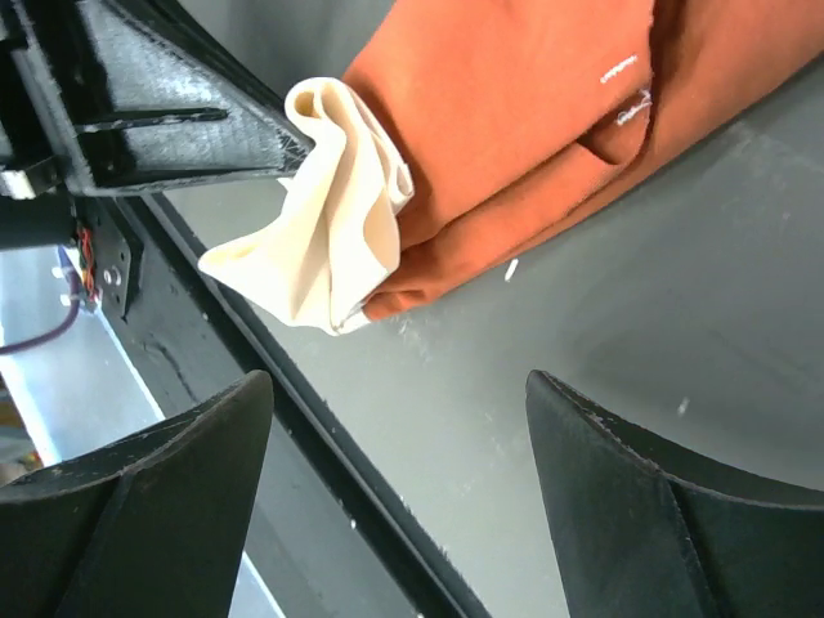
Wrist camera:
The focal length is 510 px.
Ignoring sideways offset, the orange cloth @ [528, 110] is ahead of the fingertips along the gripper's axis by 3.9 cm.
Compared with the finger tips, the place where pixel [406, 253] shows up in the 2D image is higher.
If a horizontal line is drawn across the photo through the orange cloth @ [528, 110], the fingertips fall below it.
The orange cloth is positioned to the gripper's right.
